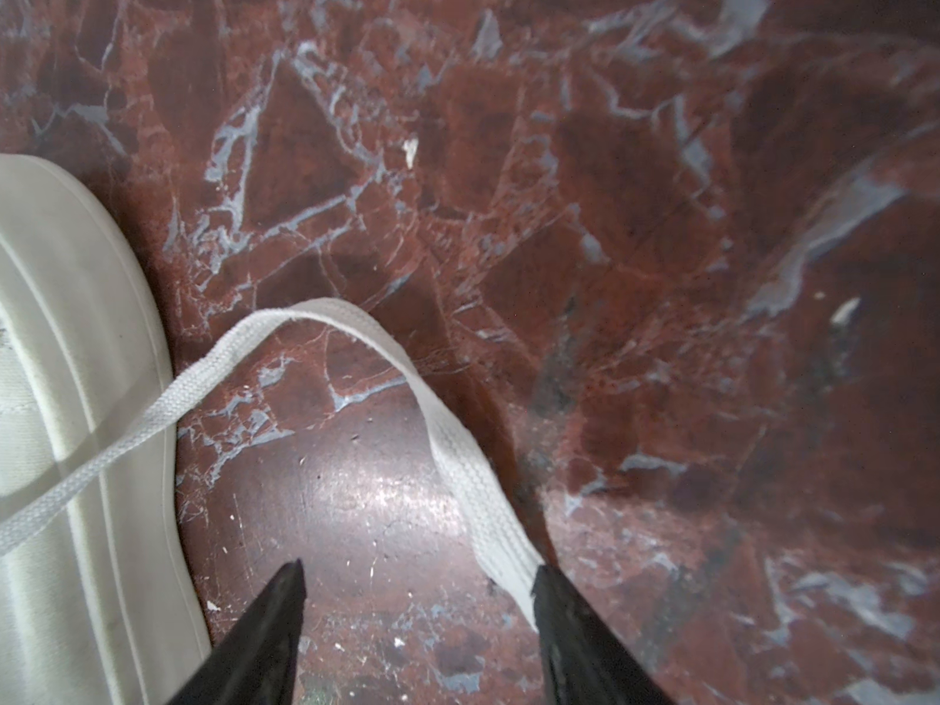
Should the gripper go up or down in the onboard camera view so it's aimed squarely at the shoe at (30,598)?
A) down
B) up
A

In the left-right direction, how far is the shoe at (30,598) from the fingers?
A) left by 12.6 centimetres
B) right by 12.6 centimetres
A

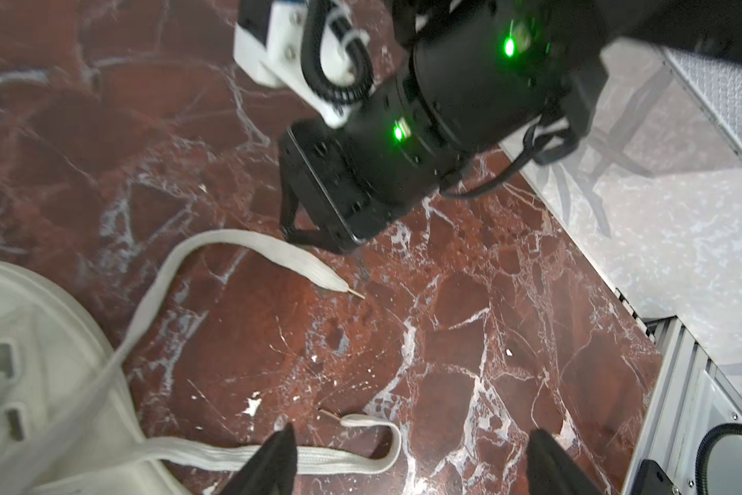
Should the gripper go up or down in the onboard camera view so it's aimed squarely at the shoe at (46,479)?
A) down
B) up
A

In the left-right direction, how far is the shoe at (46,479) from the fingers?
A) right by 15.4 centimetres
B) left by 15.4 centimetres
B

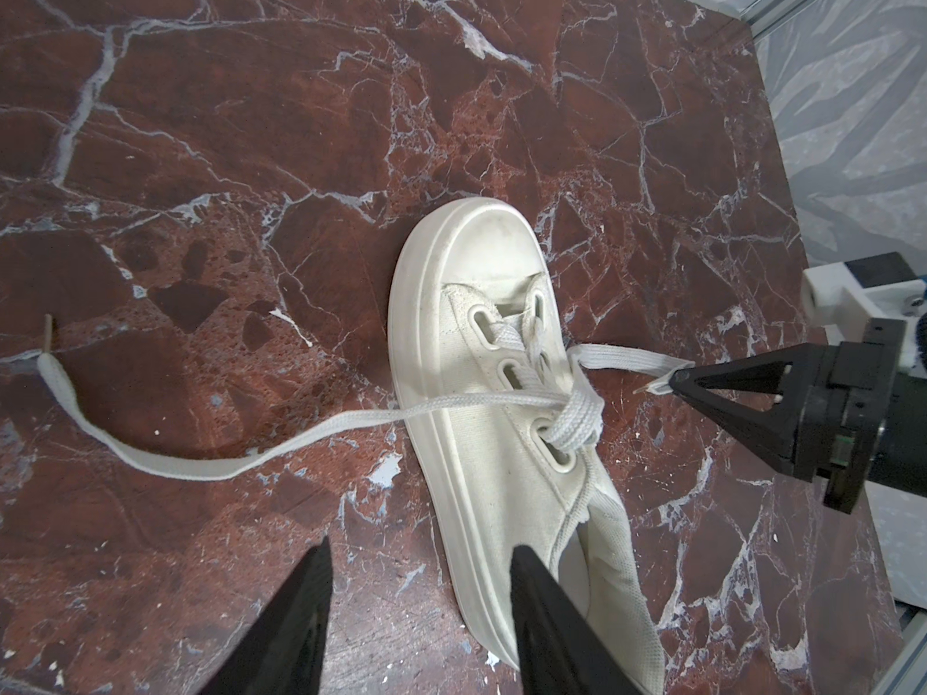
In the left-right direction, how far is the shoe at (501,406) from the fingers?
A) left by 4.1 centimetres
B) right by 4.1 centimetres
B

